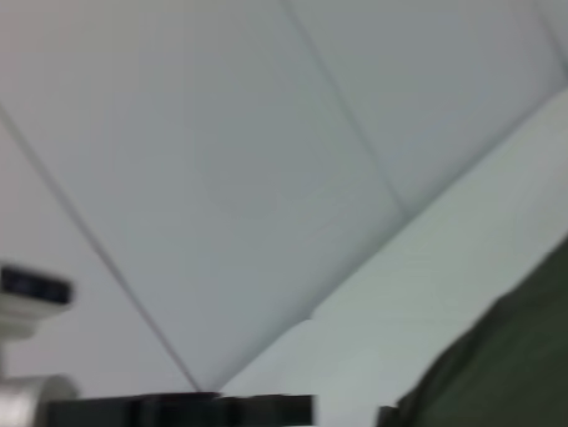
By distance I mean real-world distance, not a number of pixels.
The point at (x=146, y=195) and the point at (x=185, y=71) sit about 16 cm from each other.
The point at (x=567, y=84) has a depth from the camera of 122 cm.
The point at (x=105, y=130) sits 90 cm from the camera.
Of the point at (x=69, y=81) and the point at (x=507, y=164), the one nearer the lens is the point at (x=69, y=81).
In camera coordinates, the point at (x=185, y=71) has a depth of 94 cm.
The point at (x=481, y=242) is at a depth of 85 cm.
